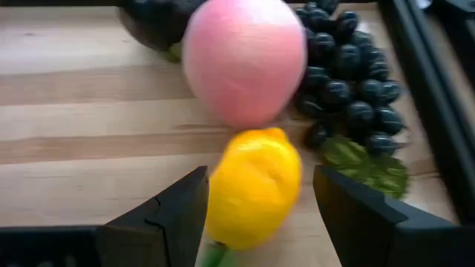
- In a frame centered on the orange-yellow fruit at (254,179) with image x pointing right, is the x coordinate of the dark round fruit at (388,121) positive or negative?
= positive
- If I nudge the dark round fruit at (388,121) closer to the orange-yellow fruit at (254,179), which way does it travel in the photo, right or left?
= left
